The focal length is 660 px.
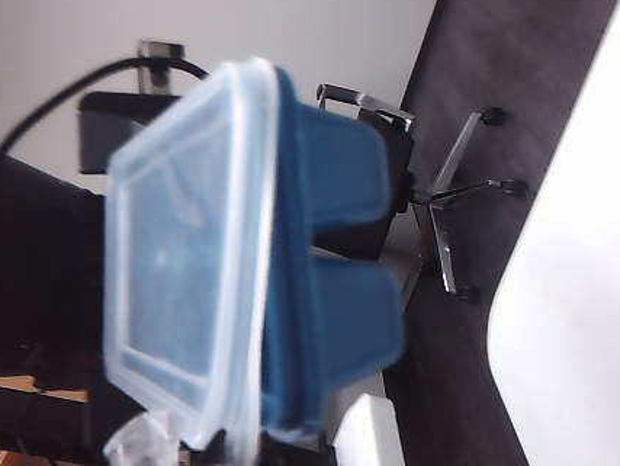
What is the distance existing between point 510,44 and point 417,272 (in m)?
1.05

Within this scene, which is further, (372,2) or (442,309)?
(372,2)

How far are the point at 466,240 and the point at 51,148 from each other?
203.8 centimetres

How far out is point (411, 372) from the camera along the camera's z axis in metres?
2.78

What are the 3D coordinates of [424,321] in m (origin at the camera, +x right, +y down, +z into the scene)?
(0.469, 0.360, 2.742)

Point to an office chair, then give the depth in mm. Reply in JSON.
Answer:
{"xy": [452, 192], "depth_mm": 2468}

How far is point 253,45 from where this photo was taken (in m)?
3.37

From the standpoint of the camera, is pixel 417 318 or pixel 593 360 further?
pixel 417 318

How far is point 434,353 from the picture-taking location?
256.7 cm

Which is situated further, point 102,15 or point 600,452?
point 102,15

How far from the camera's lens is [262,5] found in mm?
3280

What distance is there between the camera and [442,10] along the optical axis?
3.38 meters

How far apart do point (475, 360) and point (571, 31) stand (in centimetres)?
108.8

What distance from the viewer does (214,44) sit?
3350 millimetres

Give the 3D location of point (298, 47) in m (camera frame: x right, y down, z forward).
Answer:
(-0.060, -0.970, 3.384)

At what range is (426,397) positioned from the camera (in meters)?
2.57

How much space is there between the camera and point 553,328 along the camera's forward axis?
0.42m

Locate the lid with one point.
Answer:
(177, 260)

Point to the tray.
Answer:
(330, 260)

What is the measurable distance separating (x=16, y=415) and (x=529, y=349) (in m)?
0.37
